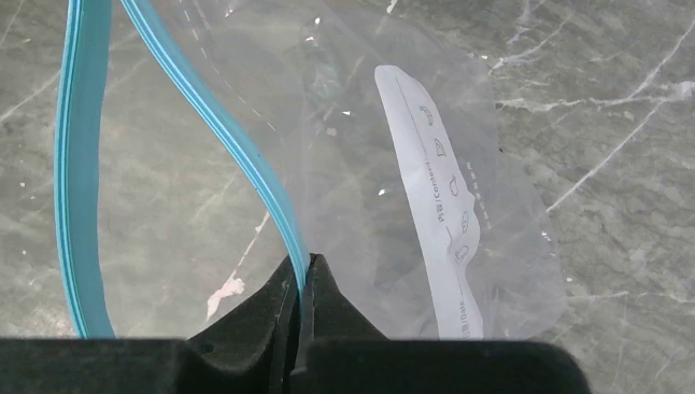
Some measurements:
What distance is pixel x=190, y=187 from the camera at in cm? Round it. 31 cm
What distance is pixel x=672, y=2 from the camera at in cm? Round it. 39 cm
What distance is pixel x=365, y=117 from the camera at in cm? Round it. 33 cm
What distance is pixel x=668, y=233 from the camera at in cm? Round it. 36 cm
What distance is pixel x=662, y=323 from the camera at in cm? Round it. 35 cm
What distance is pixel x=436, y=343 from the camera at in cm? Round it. 3 cm
